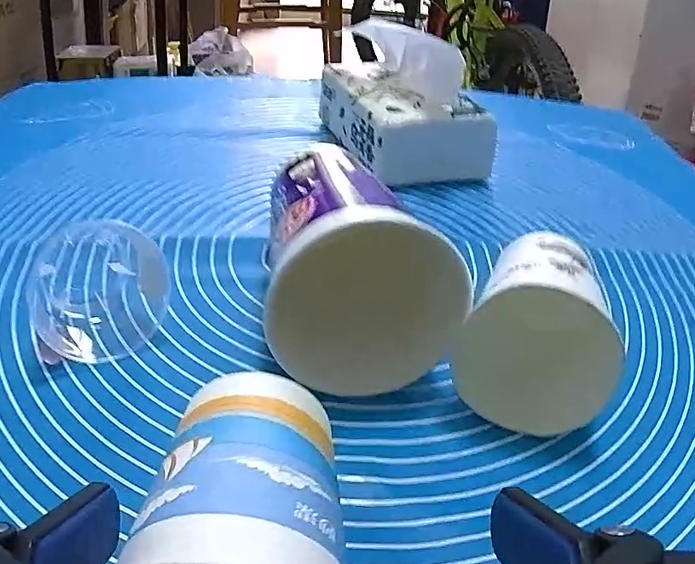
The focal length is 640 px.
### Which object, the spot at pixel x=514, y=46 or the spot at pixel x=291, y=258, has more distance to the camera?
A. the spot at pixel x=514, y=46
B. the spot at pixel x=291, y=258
A. the spot at pixel x=514, y=46

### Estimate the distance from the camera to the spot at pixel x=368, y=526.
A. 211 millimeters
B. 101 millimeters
A. 211 millimeters

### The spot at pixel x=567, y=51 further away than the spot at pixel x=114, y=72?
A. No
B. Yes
B. Yes

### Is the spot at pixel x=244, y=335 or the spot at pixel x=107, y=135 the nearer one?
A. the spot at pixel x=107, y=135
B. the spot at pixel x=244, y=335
B. the spot at pixel x=244, y=335

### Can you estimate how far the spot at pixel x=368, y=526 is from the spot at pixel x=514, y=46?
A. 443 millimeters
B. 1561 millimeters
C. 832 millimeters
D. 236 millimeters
C. 832 millimeters

